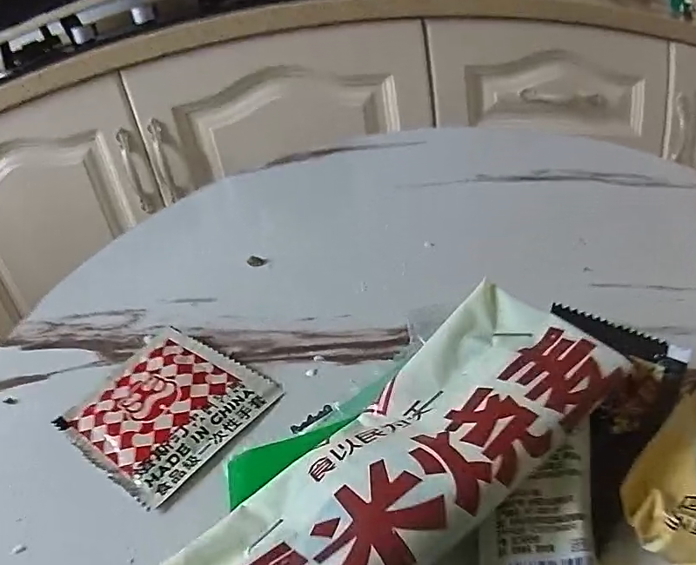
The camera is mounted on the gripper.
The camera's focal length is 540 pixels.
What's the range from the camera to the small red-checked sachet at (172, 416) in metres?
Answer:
0.184 metres
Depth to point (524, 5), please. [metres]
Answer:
0.654 metres
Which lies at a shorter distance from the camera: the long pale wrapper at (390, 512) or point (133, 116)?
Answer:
the long pale wrapper at (390, 512)
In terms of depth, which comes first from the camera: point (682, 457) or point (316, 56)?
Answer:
point (682, 457)
